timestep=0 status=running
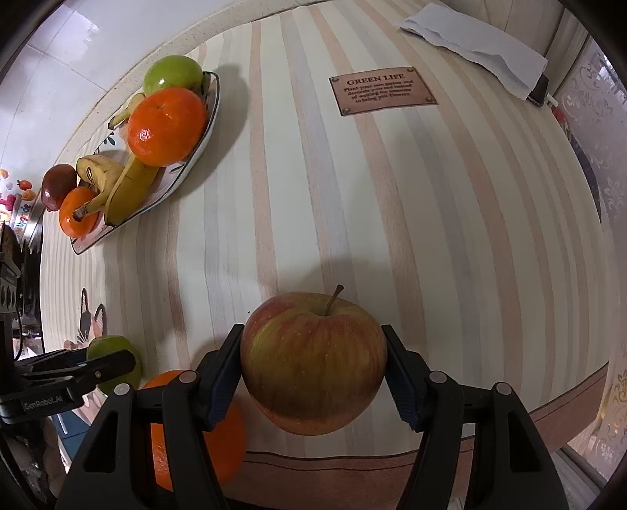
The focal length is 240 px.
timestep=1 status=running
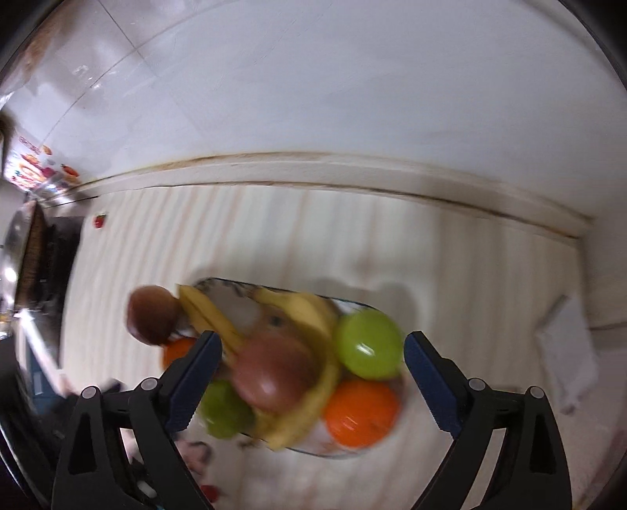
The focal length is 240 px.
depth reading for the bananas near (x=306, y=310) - 20 centimeters
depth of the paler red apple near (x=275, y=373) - 15 centimeters
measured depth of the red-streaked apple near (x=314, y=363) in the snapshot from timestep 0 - 8 centimeters
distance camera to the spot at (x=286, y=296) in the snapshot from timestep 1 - 21 centimeters
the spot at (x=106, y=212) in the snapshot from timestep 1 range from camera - 38 centimeters
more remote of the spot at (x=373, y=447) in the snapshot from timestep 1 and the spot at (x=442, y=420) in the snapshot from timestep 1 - the spot at (x=373, y=447) in the snapshot from timestep 1
